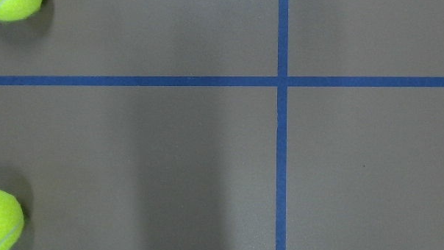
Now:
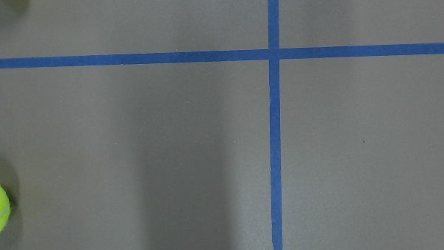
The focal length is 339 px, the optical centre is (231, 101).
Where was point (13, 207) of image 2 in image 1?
[27, 219]
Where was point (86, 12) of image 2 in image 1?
[106, 35]
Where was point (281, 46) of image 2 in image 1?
[289, 74]
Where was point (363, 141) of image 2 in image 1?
[363, 165]
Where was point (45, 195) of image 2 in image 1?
[59, 209]
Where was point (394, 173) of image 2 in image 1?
[391, 197]
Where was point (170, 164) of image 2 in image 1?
[180, 182]
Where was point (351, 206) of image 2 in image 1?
[351, 227]
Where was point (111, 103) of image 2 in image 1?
[126, 122]
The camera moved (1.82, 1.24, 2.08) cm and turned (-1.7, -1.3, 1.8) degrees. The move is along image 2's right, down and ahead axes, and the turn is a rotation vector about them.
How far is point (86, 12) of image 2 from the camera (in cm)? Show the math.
Same point in image 1: (106, 35)
Lens distortion: small
With the camera's turn undone = (106, 35) rotated by (1.7, 1.3, -1.8) degrees = (112, 29)
Parallax in x = 112 - 86 = 26 px
Pixels from centre = 112 - 231 = -119 px
Depth = (focal length * move right - pixels from centre * move ahead) / parallax = (339 * 1.82 - (-119) * 2.08) / 26 = (616.98 - (-247.52)) / 26 = 864.5 / 26 = 33.2 cm
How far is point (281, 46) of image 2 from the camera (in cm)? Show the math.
Same point in image 1: (289, 74)
Lens distortion: small
With the camera's turn undone = (289, 74) rotated by (1.7, 1.3, -1.8) degrees = (296, 62)
Parallax in y = 62 - 46 = 16 px
Pixels from centre = 62 - 101 = -39 px
Depth = (focal length * move down - pixels from centre * move ahead) / parallax = (339 * 1.24 - (-39) * 2.08) / 16 = (420.36 - (-81.12)) / 16 = 501.48 / 16 = 31.3 cm
